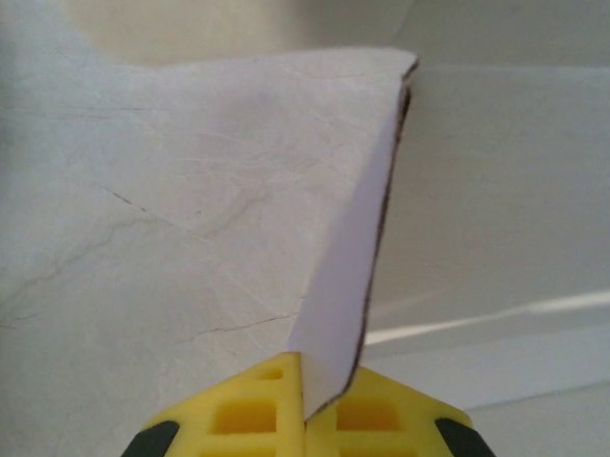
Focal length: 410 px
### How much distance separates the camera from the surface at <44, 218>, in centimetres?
17.4 centimetres

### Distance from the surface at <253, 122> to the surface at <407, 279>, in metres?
0.121 metres

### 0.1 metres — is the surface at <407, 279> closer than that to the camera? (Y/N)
N

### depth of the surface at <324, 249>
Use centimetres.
19.9 centimetres

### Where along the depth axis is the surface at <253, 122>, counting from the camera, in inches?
9.1 inches

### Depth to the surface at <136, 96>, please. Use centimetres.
22.1 centimetres

